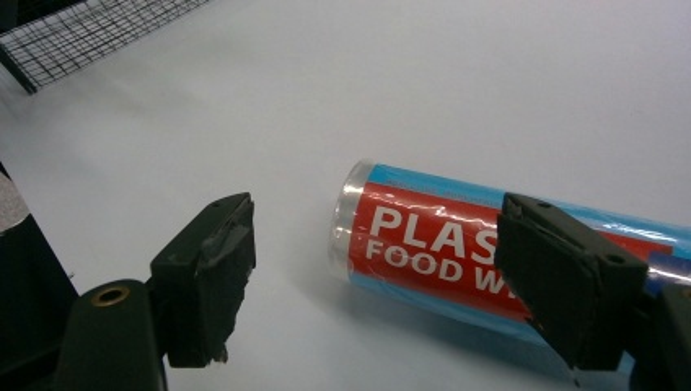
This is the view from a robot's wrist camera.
(1) How far is the roll seen at (424, 240) from me, looking through this camera? Tell me briefly.
Solution: The depth is 14.4 centimeters.
(2) How far is the surface at (476, 121) from me, looking through this camera? Tell me briefly.
Solution: The depth is 24.6 centimeters.
(3) How far is the surface at (391, 303) from me, looking through this camera? Tell me briefly.
Solution: The depth is 18.2 centimeters.
(4) How far is the surface at (194, 134) from me, looking through this camera? Tell me briefly.
Solution: The depth is 27.8 centimeters.
